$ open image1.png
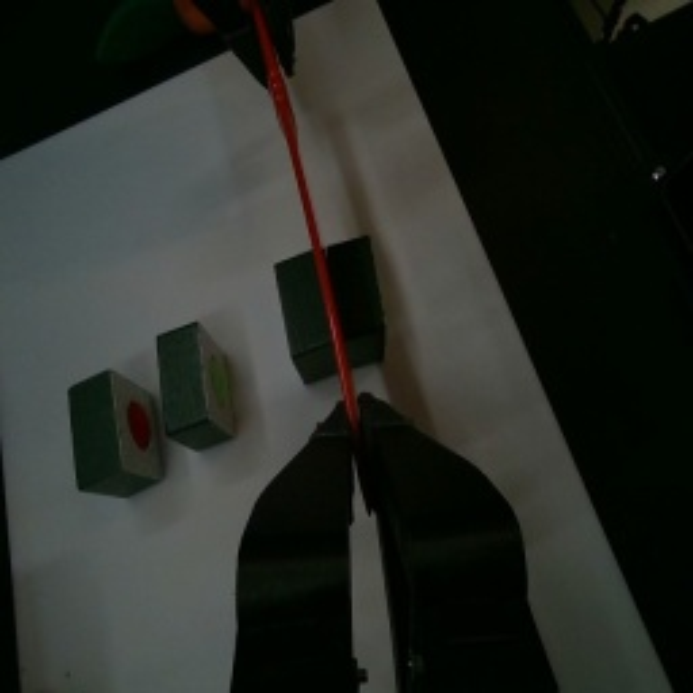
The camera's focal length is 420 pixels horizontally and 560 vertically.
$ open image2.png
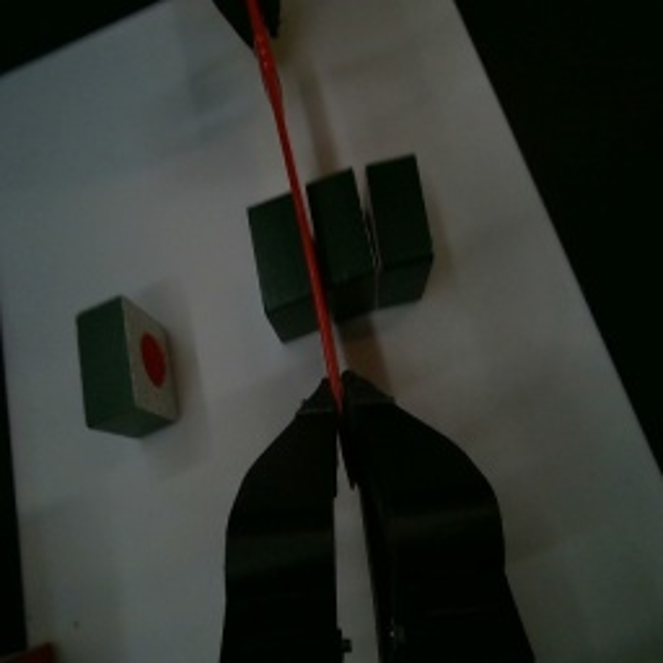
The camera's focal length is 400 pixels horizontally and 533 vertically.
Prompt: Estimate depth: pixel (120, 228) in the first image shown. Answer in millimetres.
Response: 238

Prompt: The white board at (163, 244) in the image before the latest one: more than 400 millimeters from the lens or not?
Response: Nope.

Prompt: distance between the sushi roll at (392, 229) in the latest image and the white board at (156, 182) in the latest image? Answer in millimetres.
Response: 129

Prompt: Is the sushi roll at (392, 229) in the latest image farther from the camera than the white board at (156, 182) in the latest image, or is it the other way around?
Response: white board

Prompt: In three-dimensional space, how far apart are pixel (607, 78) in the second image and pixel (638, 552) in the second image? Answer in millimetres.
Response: 157

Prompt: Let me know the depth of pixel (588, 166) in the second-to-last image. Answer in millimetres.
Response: 215

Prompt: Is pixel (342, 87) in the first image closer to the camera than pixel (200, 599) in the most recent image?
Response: Nope.

